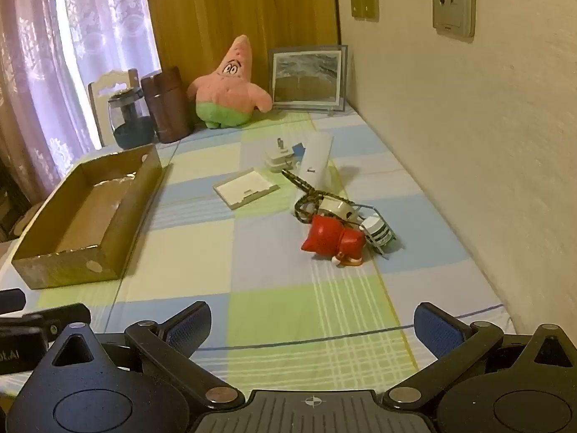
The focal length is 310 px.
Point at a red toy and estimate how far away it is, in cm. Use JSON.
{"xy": [328, 239], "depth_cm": 35.2}
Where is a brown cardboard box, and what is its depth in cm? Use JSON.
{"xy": [80, 239], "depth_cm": 45.1}
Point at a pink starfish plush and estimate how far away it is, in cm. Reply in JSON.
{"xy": [226, 96], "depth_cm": 67.3}
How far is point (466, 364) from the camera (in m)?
0.065
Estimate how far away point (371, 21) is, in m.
0.505
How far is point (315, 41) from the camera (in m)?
0.736
